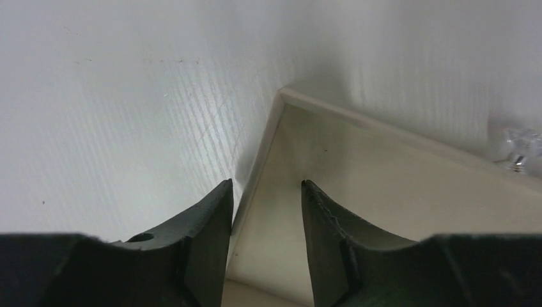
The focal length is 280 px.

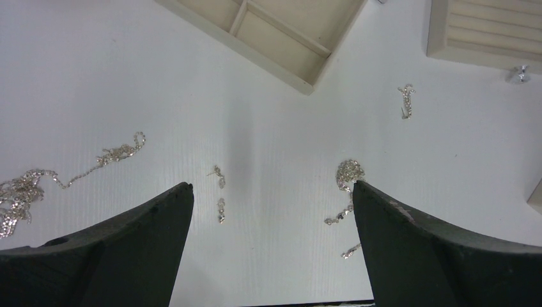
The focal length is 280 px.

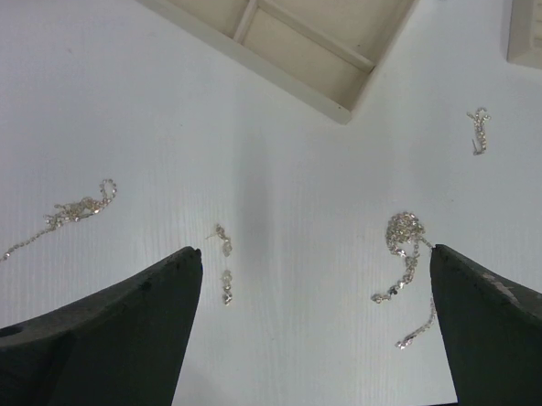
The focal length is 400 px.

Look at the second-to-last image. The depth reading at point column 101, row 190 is 11.4 inches.
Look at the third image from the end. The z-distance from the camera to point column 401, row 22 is 5.0 inches.
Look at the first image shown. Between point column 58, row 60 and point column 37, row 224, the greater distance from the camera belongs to point column 37, row 224.
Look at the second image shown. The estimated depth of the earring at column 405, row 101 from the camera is 12.8 inches.
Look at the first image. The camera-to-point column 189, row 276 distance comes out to 2.5 inches.
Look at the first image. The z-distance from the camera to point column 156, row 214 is 6.8 inches.
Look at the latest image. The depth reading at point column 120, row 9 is 12.4 inches.
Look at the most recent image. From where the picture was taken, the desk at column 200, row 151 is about 12.4 inches away.
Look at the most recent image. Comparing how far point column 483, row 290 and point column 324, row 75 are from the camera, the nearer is point column 483, row 290.
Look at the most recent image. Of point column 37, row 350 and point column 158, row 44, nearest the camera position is point column 37, row 350.
